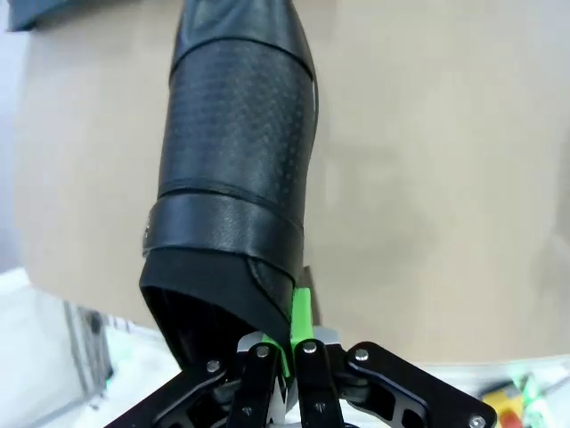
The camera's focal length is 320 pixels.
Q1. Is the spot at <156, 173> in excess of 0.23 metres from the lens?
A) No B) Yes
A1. B

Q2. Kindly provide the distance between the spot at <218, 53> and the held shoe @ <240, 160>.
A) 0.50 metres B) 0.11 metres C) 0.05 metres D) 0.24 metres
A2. C

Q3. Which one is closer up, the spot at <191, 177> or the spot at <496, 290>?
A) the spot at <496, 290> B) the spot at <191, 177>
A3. B

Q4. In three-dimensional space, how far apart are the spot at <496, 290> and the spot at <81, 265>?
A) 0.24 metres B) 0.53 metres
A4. B

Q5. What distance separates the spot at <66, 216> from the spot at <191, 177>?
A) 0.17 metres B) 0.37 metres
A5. B

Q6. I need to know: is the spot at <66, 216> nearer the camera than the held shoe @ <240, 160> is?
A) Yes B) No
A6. B

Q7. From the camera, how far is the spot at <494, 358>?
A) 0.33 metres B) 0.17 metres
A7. A

